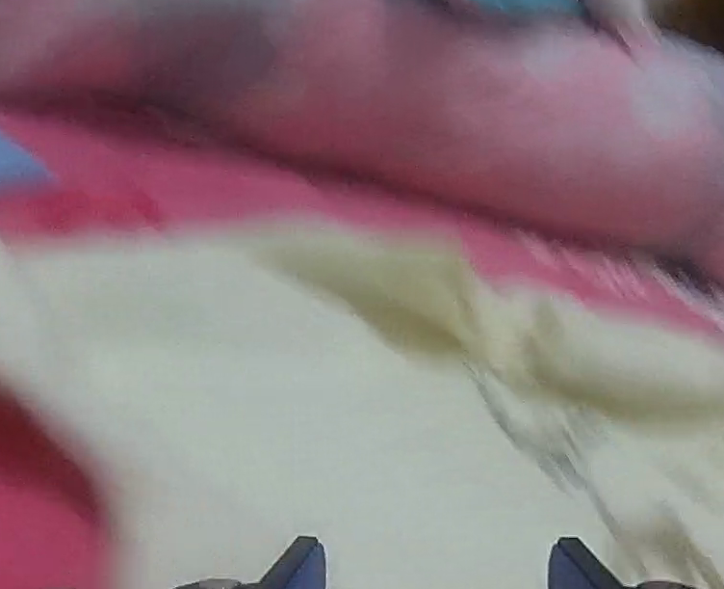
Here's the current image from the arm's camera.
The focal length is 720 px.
### Give me the depth of the cream sweater near (334, 420). Spell it out.
thirty-two centimetres

### What's the depth of point (264, 261) in this frame? Spell it out.
forty centimetres

### Tell me the distance between the camera and point (112, 583). Spell it out.
twenty-one centimetres

